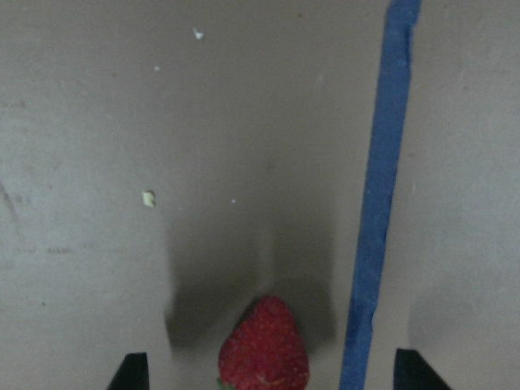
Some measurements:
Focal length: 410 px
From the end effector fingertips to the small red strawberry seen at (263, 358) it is 4 centimetres.
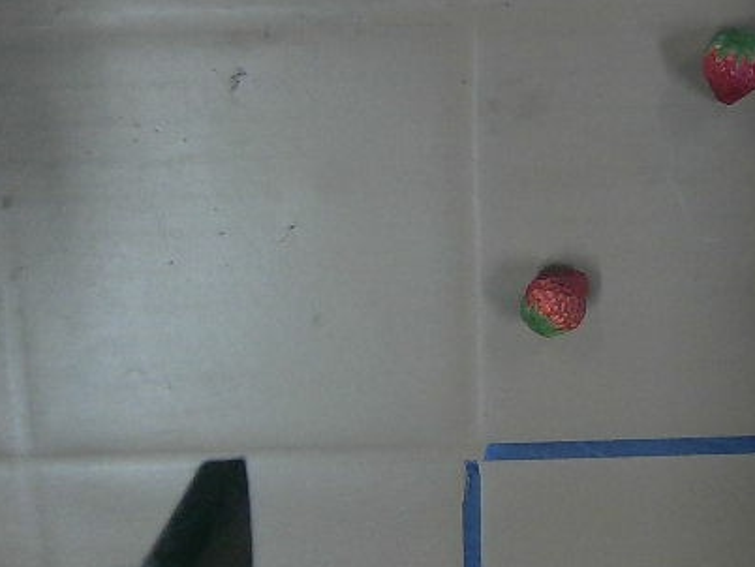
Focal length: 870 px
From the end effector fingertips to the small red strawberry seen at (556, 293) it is 26 centimetres.
